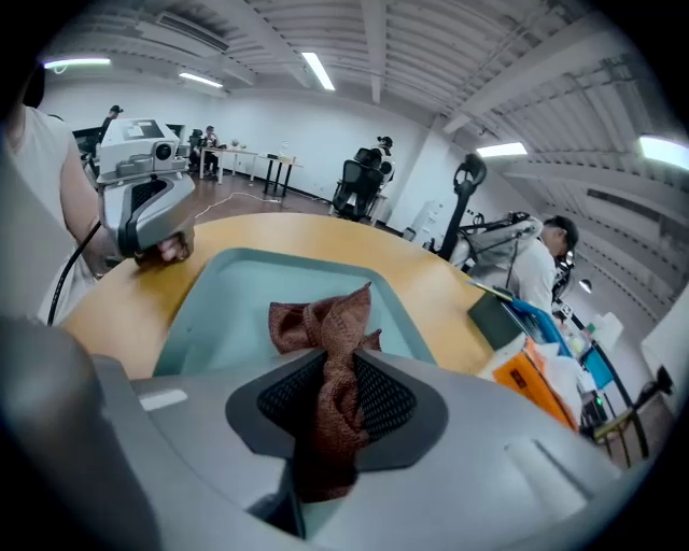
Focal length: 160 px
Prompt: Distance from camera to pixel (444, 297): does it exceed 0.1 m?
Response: yes

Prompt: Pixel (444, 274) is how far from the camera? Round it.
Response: 0.43 m

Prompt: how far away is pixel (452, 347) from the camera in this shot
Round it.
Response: 0.20 m

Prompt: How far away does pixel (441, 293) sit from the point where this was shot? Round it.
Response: 0.33 m

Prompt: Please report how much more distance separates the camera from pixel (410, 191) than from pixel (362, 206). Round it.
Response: 1.27 m

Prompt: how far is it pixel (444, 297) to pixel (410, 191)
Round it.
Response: 3.94 m

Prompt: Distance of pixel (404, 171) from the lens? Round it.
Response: 3.39 m

